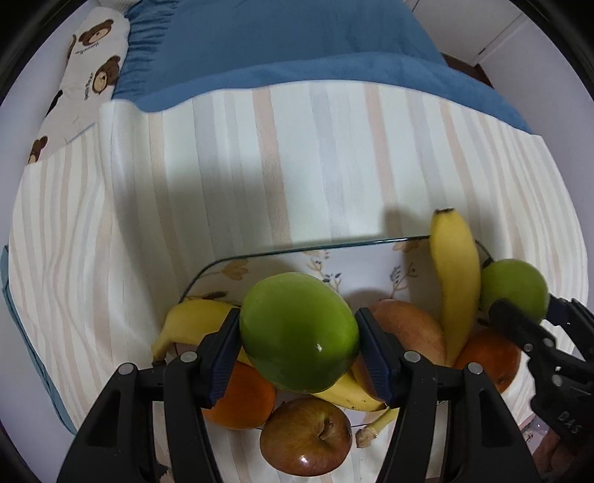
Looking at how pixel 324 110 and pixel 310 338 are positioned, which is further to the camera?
pixel 324 110

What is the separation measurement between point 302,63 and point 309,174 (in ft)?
0.33

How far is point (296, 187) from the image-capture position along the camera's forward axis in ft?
0.49

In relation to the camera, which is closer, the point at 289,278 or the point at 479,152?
the point at 289,278

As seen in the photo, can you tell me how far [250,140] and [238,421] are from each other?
7.34 inches

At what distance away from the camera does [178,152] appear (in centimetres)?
13.6

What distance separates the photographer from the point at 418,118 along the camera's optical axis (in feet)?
0.49

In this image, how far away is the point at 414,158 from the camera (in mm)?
153

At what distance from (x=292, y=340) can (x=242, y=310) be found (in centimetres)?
2.8

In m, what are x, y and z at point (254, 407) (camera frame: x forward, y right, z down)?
(0.121, -0.028, 0.101)

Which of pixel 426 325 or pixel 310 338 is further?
pixel 426 325

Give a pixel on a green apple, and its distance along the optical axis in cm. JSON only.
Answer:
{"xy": [297, 334], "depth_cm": 8.4}

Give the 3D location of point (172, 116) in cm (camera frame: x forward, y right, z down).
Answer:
(12.9, -9.3, -10.0)

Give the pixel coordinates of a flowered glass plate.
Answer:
(297, 248)

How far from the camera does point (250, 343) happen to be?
0.09 metres

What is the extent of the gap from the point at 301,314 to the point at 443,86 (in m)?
0.25

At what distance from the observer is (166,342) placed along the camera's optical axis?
0.13 m

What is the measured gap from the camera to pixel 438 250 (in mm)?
117

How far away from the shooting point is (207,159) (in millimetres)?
139
